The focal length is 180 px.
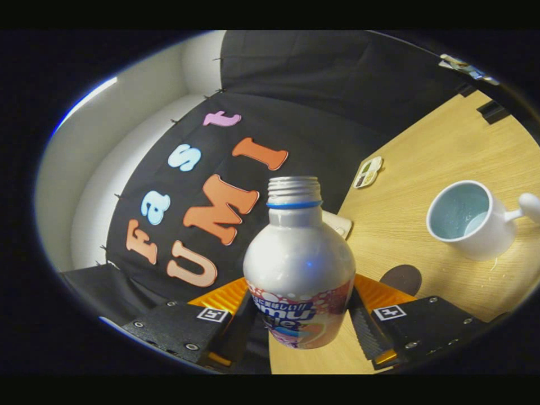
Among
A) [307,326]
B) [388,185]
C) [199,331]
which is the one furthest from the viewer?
[388,185]

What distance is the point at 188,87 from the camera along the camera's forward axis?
1363 mm

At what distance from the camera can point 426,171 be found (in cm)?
22.4

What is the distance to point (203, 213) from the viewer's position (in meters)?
0.768

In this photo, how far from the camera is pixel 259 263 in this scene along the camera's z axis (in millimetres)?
90

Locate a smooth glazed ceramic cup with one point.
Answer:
[468,219]

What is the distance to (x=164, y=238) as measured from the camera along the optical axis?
79.3 centimetres

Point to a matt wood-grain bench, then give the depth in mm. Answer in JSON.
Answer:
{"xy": [437, 163], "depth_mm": 198}

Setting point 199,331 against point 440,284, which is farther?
point 440,284

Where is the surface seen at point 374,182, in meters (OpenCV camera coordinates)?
(0.276, -0.065, 0.435)

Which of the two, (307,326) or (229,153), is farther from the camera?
(229,153)

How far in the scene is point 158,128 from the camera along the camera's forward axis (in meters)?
1.259

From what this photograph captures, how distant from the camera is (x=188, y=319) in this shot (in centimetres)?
6.4

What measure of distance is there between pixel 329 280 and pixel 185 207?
835 mm

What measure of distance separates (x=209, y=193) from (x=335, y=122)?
64.3 cm

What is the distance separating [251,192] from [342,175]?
0.374m

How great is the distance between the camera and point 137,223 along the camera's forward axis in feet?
2.720

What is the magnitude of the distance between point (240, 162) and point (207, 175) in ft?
0.568

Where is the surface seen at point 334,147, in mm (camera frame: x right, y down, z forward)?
(254, -262, 685)

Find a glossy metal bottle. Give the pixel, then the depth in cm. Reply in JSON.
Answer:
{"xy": [298, 264], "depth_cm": 8.1}
